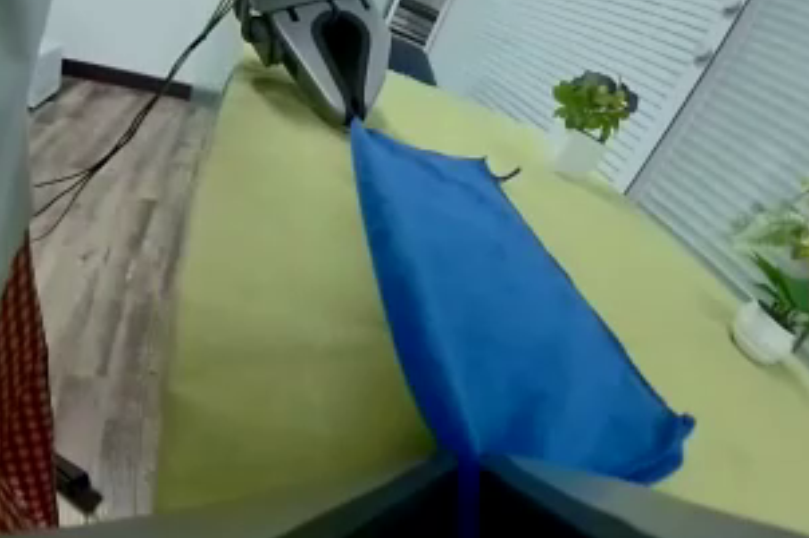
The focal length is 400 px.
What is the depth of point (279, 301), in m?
0.146
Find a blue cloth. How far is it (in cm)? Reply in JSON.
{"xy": [502, 311], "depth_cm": 18.5}
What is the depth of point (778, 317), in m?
0.315
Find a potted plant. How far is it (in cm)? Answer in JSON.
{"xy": [593, 103], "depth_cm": 52.8}
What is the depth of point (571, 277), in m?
0.287
